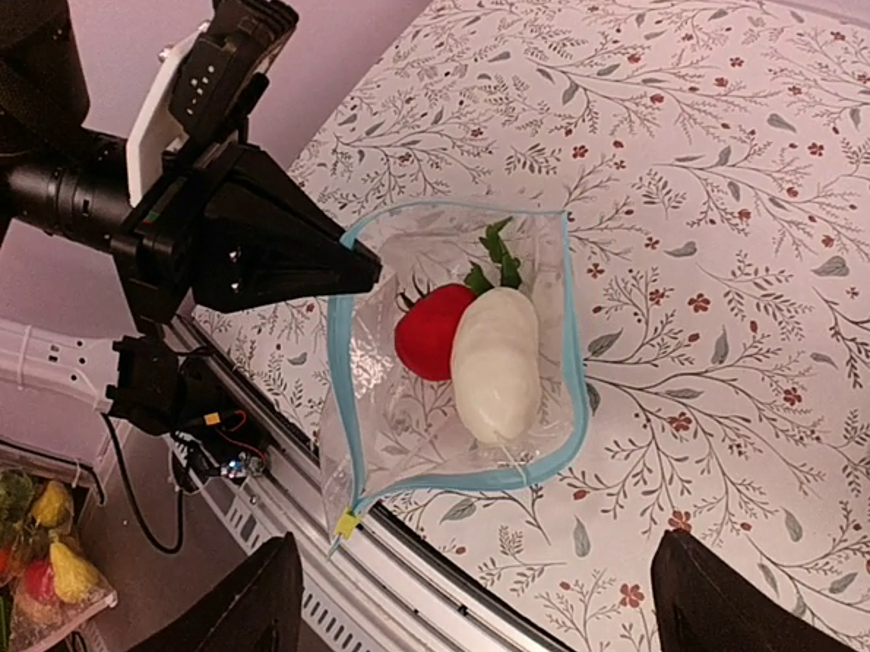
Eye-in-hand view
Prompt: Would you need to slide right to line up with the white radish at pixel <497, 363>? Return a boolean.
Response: true

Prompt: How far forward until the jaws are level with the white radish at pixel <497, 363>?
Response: 17.8 centimeters

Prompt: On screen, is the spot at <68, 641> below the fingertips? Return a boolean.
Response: true

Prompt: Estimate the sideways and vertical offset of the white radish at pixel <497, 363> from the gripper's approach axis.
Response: right: 1.5 centimeters and down: 5.9 centimeters

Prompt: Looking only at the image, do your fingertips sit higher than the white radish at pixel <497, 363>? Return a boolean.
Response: false

